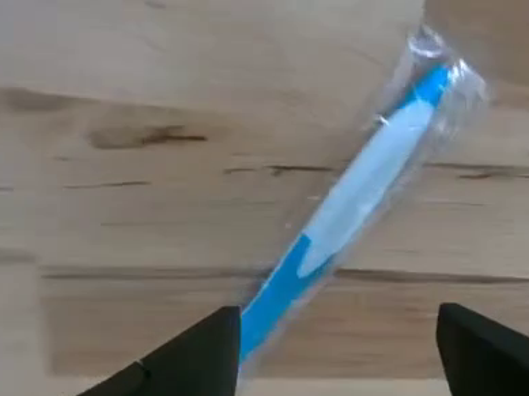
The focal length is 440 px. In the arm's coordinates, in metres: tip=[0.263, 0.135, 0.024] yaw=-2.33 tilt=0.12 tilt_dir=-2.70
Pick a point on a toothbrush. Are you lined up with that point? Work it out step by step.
Toothbrush: at (355, 196)
Where the gripper would land: (328, 269)
Error right in the image ≈ 0.008 m
Error up in the image ≈ 0.022 m
Image right, in the arm's axes = (cos(yaw), sin(yaw)) = (cos(-2.33), sin(-2.33)) = (-0.688, -0.725)
Image up, in the arm's axes = (-sin(yaw), cos(yaw)) = (0.725, -0.688)
Move = error right · image right + error up · image up = 0.008 · (-0.688, -0.725) + 0.022 · (0.725, -0.688) = (0.010, -0.021) m
Target = tip + move = (0.263, 0.135) + (0.010, -0.021) = (0.273, 0.114) m
Length of the move = √(0.010² + (-0.021)²) = 0.023 m
Lined up (within 0.02 m)? 0.023 ≥ 0.02, so no
